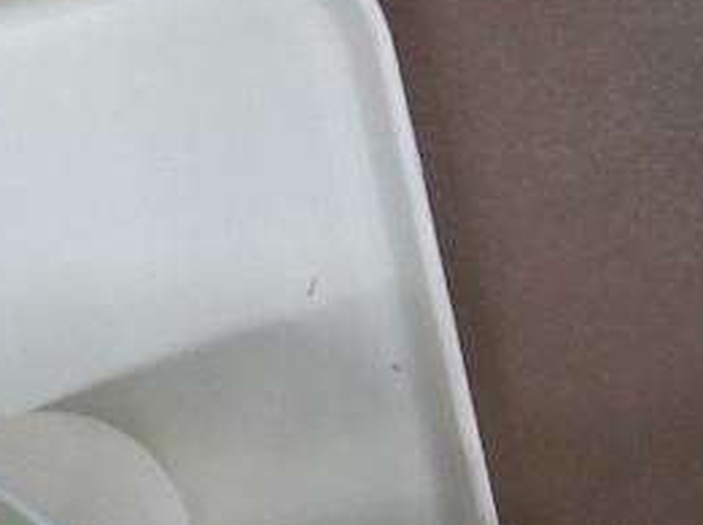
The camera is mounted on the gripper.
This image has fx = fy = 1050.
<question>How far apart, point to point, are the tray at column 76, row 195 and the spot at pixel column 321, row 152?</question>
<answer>0.051 metres</answer>
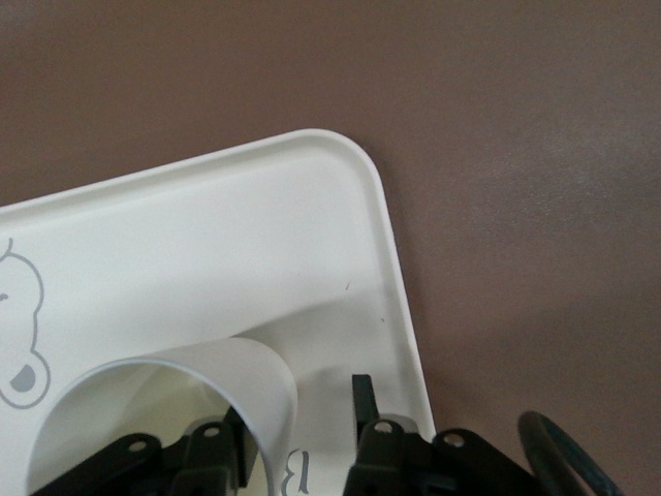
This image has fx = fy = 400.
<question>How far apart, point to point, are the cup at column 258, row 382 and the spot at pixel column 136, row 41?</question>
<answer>0.187 metres</answer>
